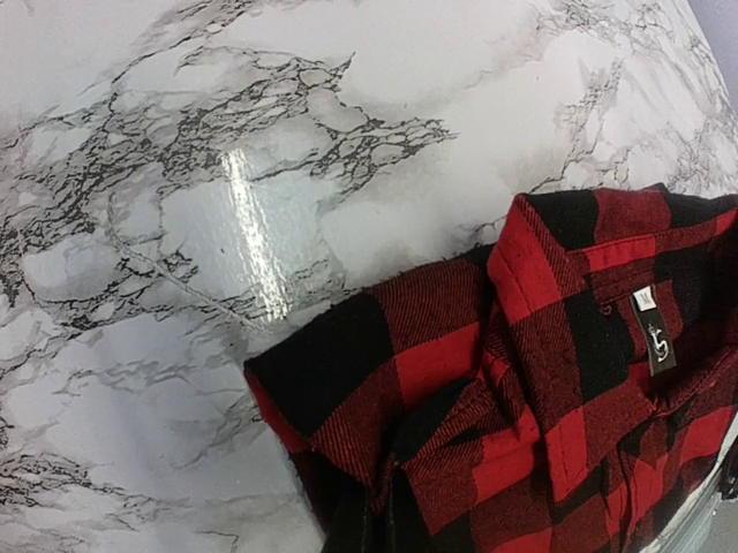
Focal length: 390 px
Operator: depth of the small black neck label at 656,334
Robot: about 13.4 cm
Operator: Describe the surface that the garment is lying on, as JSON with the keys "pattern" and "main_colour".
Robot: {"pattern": "marbled", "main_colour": "white"}
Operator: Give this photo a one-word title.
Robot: Flannel
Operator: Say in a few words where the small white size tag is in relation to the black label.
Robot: Next to its upper end
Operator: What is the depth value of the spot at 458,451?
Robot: about 10.4 cm
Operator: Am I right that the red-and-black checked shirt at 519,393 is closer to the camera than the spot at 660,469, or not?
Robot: yes
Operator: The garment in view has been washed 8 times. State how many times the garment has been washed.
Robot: The garment has been washed 8 times.
